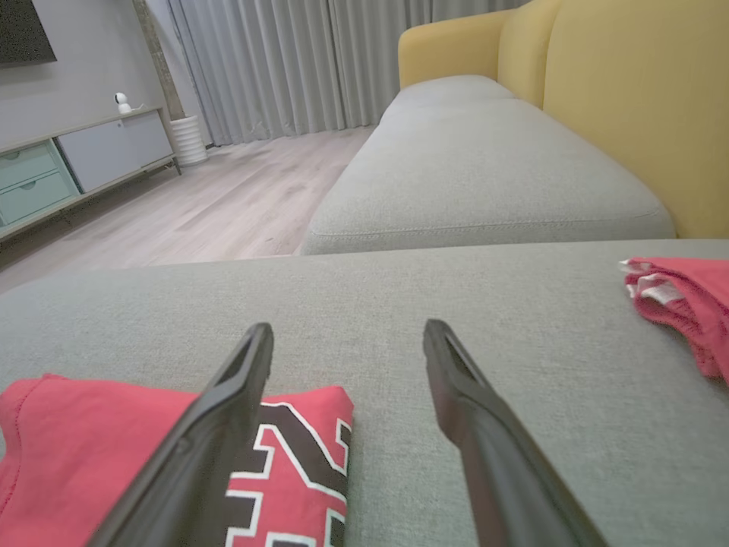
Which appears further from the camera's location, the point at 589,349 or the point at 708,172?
the point at 708,172

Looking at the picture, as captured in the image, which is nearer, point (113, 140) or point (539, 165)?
point (539, 165)

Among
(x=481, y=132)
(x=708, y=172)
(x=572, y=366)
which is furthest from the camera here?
(x=481, y=132)

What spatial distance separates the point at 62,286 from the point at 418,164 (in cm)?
62.0

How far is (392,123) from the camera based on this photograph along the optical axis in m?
1.312

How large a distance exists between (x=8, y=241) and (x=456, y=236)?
2.601m

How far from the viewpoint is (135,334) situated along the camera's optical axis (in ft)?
1.066

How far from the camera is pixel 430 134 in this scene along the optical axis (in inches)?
38.90

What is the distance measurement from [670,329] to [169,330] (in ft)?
1.254

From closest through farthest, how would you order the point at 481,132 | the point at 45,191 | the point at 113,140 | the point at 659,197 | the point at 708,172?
the point at 708,172
the point at 659,197
the point at 481,132
the point at 45,191
the point at 113,140

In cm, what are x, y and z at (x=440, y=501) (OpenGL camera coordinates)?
(3.6, -10.7, -16.9)

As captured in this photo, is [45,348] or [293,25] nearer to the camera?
[45,348]

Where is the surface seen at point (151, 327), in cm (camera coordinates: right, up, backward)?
(-19.7, -4.9, -33.3)

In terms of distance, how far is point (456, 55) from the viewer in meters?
2.472

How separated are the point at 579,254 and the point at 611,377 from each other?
0.595 feet

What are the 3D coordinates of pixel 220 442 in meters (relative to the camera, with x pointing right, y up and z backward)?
(-0.028, -0.033, -0.068)

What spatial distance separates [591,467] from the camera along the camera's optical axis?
0.577 feet

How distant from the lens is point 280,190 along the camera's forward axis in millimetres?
2123

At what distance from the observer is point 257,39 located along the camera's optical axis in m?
3.439

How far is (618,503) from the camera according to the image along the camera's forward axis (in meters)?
0.161

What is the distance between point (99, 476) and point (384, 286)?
9.64 inches

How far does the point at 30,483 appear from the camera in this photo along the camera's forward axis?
0.561ft

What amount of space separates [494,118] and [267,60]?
314.9cm
